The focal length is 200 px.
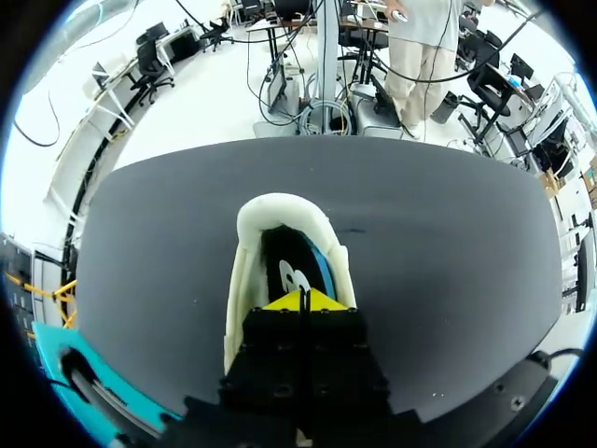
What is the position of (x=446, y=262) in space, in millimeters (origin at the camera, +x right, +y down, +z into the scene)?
(164, 52, 181)

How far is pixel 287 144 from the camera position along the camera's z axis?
0.255 metres

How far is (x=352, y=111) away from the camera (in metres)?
0.951

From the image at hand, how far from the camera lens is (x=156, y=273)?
0.193 metres

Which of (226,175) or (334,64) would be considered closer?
(226,175)

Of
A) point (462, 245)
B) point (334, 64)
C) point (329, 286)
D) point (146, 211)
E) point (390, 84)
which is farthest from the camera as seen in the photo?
point (390, 84)

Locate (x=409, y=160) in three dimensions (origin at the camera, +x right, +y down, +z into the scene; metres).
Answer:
(0.144, -0.080, 0.237)

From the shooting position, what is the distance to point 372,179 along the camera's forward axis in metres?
0.226

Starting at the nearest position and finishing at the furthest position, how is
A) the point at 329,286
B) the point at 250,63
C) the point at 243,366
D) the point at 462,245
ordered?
the point at 243,366
the point at 329,286
the point at 462,245
the point at 250,63

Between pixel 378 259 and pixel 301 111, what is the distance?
3.073ft

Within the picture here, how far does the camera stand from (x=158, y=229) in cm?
21.6

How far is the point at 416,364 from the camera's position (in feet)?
0.461

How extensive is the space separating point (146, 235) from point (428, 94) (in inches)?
51.03

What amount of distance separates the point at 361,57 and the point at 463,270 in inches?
55.69

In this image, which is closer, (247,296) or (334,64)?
(247,296)

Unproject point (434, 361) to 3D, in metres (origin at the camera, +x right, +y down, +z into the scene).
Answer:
(0.144, 0.161, 0.138)

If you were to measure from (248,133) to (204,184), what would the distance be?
1262mm

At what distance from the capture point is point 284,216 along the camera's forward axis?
0.104 meters

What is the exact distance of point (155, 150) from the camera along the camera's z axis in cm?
137.4

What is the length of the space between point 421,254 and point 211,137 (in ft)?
5.264

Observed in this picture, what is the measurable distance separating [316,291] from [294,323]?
32 millimetres

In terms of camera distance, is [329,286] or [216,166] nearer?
[329,286]

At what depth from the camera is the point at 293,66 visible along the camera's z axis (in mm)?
1603
